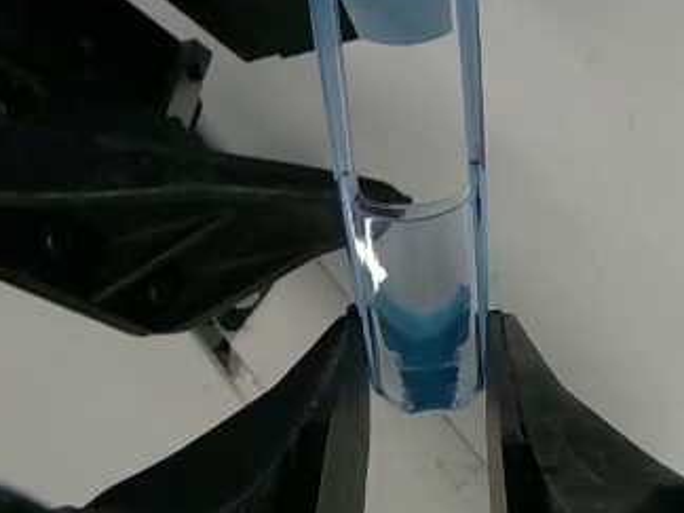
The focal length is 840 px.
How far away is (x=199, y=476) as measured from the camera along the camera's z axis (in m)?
0.08

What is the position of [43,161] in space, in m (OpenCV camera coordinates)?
(-0.061, -0.020, 0.180)

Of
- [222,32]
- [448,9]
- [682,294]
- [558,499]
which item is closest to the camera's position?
[558,499]

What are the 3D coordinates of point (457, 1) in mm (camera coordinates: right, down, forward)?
(19, -42, 133)

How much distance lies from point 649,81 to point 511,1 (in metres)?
0.09

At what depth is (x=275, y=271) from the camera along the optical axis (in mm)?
213

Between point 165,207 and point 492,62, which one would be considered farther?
point 492,62

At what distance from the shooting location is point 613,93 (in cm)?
38.6

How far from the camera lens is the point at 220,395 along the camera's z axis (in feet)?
1.83

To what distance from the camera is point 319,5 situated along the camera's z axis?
0.13 meters

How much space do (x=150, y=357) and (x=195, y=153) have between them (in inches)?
17.06

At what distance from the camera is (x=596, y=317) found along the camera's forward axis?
1.299 feet

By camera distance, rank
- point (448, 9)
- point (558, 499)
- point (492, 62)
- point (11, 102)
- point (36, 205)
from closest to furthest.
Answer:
point (558, 499) < point (448, 9) < point (36, 205) < point (11, 102) < point (492, 62)

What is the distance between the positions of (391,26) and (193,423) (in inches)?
18.76

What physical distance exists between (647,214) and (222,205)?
25.2cm

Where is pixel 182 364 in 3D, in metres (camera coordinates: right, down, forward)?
(-0.104, 0.071, 0.579)

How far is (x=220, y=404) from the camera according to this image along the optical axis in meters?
0.56

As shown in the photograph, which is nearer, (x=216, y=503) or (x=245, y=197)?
(x=216, y=503)

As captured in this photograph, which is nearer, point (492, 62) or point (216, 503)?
point (216, 503)

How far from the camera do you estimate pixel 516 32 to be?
1.367 ft

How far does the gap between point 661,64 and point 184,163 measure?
0.27 metres

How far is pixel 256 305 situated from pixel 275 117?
0.12 metres

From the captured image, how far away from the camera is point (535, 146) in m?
0.41
